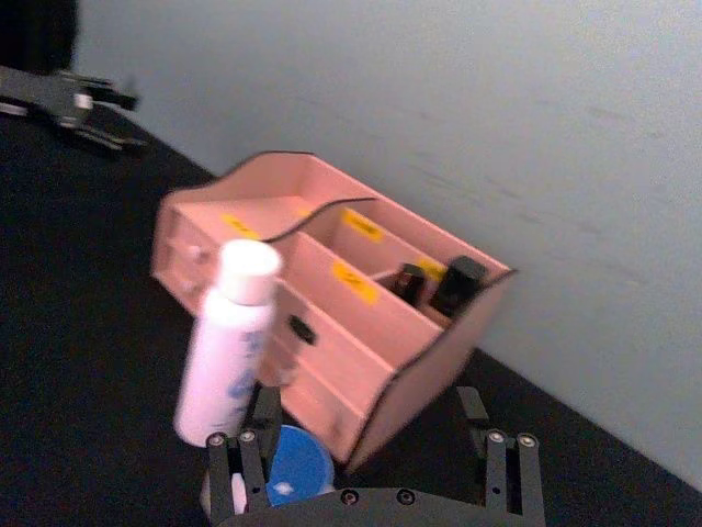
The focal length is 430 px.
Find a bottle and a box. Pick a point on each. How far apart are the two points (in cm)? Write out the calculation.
Bottle: at (225, 351), depth ~ 25.3 cm
Box: at (330, 331), depth ~ 31.3 cm
Gap across the image ~ 5.9 cm
Depth gap = 31.3 - 25.3 = 6.0 cm
Distance = sqrt(gap across the image**2 + depth gap**2) = sqrt(5.9**2 + 6.0**2) = 8.4 cm
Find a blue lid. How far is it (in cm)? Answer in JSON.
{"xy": [294, 473], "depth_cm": 24.1}
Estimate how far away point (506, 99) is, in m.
0.461
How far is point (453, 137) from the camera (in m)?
0.502
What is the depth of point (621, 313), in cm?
44.2
